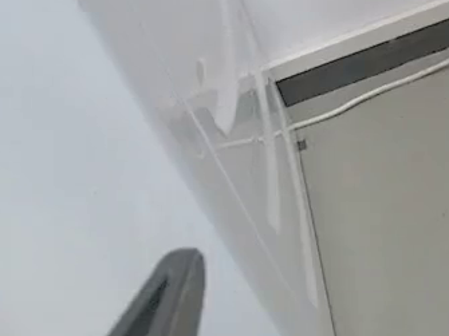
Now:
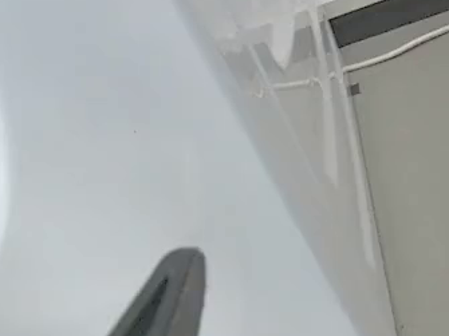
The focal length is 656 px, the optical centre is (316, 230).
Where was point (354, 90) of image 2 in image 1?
[301, 145]
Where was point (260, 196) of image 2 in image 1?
[205, 243]
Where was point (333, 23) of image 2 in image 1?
[279, 85]
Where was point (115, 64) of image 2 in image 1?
[80, 138]
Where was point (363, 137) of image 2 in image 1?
[310, 188]
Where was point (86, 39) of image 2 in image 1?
[55, 118]
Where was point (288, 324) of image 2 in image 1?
out of view
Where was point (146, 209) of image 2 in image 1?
[107, 257]
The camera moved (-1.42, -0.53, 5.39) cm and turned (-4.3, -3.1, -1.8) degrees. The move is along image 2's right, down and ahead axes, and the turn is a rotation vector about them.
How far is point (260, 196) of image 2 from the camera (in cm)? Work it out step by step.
In image 1: (205, 243)
Lens distortion: small
Corrected for the turn = (205, 243) rotated by (4.3, 3.1, 1.8) degrees = (242, 191)
Shift in x = 242 − 260 = -18 px
Pixels from centre = 242 − 316 = -74 px
Depth = (focal length × move right − pixels from centre × move ahead) / shift = (656 × (-1.42) − (-74) × 5.39) / (-18) = (-931.52 − (-398.86)) / (-18) = -532.66 / (-18) = 29.6 cm
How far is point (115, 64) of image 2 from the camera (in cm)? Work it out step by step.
In image 1: (80, 138)
Lens distortion: small
Corrected for the turn = (80, 138) rotated by (4.3, 3.1, 1.8) degrees = (120, 82)
Shift in y = 82 − 64 = 18 px
Pixels from centre = 82 − 230 = -148 px
Depth = (focal length × move down − pixels from centre × move ahead) / shift = (656 × (-0.53) − (-148) × 5.39) / 18 = (-347.68 − (-797.72)) / 18 = 450.04 / 18 = 25.0 cm
